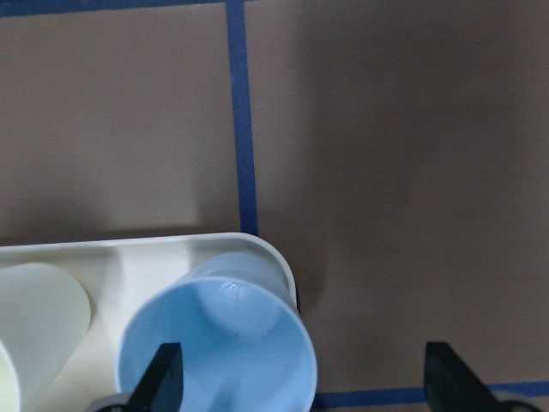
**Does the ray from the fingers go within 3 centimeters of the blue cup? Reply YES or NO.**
NO

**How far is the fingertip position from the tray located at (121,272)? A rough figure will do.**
13 centimeters.

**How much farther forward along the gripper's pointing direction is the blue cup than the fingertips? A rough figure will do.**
Roughly 7 centimeters ahead of the tips.

